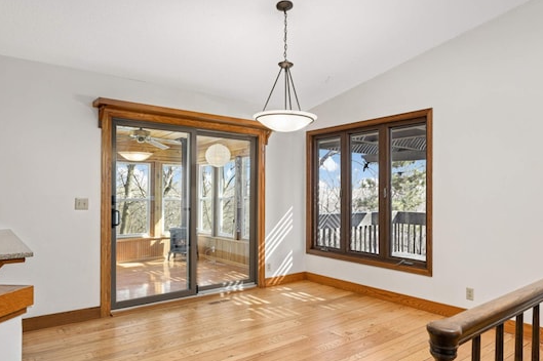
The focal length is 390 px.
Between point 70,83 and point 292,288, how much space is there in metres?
3.48

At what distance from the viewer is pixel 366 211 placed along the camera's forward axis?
4870 millimetres

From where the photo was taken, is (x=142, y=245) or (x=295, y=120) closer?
(x=295, y=120)

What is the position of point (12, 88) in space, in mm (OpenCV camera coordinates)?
(-2277, -807, 3409)

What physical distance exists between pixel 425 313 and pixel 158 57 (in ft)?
12.2

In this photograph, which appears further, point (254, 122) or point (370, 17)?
point (254, 122)

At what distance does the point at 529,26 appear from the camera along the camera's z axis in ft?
11.2

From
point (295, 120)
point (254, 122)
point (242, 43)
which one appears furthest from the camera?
point (254, 122)

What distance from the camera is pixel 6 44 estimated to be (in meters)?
3.23

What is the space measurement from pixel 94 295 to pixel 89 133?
63.1 inches

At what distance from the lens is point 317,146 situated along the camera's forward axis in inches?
218

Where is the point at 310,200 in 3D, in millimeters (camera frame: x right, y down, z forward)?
(557, 288, 5513)

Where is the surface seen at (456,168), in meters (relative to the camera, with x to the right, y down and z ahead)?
(1.86, -0.12, 3.89)

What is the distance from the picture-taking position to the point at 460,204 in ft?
12.6

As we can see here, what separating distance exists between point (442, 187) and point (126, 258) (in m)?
3.43

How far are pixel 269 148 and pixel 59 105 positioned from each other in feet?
8.38

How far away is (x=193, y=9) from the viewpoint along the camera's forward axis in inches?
120

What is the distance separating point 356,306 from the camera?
4.25m

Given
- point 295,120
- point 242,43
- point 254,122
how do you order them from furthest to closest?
point 254,122 > point 242,43 > point 295,120

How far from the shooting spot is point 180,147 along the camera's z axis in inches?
178

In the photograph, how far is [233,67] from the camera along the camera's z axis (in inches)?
161

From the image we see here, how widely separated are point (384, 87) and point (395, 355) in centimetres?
293

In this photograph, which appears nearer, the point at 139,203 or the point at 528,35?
the point at 528,35
